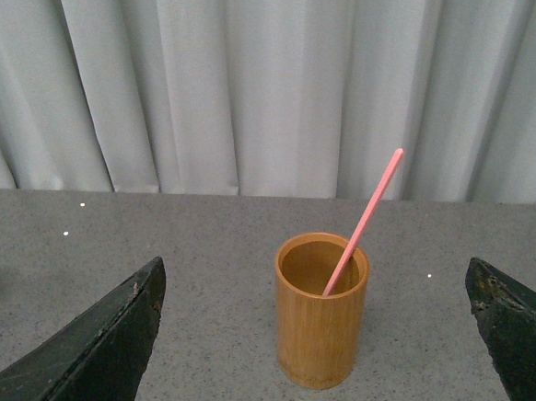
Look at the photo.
Operator: Along the approach direction, how far must the gripper still advance to reach the cup?
Robot: 12.7 centimetres.
Operator: Should the TCP slide left or right to align with the cup?
Robot: Right.
Operator: Relative to the claw's center line in the wrist camera, how far up or down is the cup?
Robot: 18.1 centimetres down.
